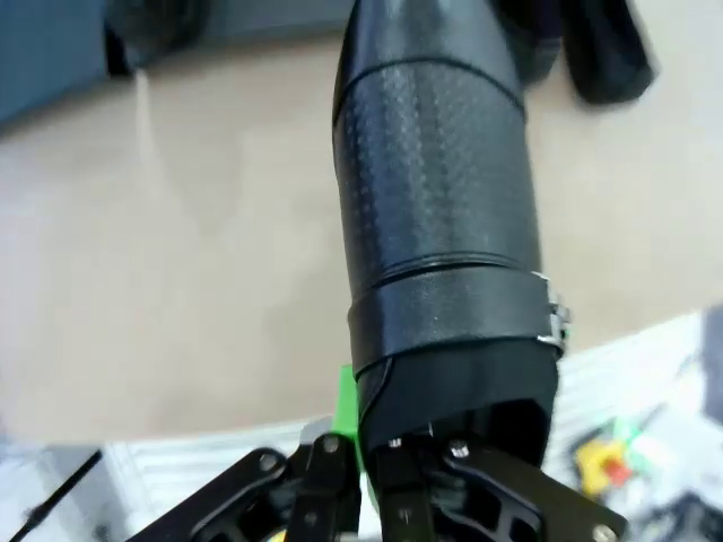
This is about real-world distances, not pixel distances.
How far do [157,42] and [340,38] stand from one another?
0.176 meters

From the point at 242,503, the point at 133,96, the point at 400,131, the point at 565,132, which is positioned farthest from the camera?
the point at 565,132

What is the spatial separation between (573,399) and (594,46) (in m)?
0.506

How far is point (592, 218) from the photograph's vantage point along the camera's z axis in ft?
1.325

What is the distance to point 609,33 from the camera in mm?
300

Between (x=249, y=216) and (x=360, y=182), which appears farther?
(x=249, y=216)

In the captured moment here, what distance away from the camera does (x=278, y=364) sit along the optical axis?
0.382m

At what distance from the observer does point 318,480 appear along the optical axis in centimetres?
9.4

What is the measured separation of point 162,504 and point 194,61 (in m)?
0.613

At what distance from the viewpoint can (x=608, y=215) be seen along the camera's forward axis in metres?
0.406

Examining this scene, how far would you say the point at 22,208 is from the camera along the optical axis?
332 millimetres

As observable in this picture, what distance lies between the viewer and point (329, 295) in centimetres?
38.1

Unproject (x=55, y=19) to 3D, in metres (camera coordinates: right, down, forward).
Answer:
(-0.287, -0.238, 0.241)

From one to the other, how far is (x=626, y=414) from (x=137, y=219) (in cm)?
77.9

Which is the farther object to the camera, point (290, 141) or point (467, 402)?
point (290, 141)

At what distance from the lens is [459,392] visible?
0.100m

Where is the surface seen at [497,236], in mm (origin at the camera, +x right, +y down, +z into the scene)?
(37, -12, 113)

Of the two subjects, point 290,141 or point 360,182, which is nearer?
point 360,182

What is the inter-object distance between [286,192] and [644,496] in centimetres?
80.5

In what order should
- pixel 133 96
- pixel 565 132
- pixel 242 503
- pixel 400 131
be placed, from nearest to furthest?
pixel 242 503 < pixel 400 131 < pixel 133 96 < pixel 565 132

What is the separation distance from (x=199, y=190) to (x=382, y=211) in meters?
0.295

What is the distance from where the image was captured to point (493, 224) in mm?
113

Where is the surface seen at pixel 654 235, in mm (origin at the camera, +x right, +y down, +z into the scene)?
(352, -52, 417)
